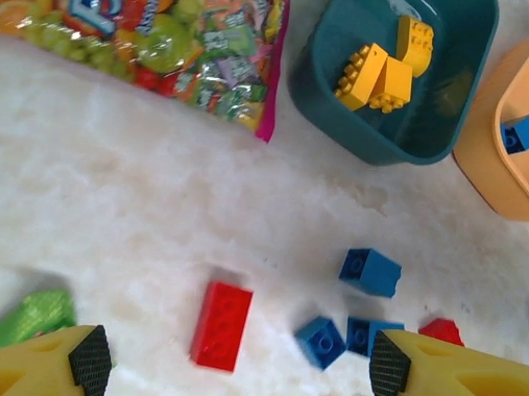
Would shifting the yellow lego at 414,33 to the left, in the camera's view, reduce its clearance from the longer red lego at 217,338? yes
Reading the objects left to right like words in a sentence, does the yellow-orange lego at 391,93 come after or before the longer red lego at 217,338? after
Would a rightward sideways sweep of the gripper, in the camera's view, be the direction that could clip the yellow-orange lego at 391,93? yes
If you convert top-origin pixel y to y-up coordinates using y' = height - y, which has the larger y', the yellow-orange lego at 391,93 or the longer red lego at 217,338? the yellow-orange lego
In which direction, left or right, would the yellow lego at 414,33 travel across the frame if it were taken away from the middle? right
